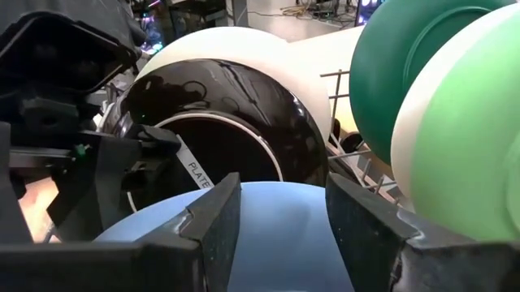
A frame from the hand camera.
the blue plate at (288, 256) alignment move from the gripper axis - 0.2 cm right, then 3.0 cm down.
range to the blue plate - 11.6 cm.
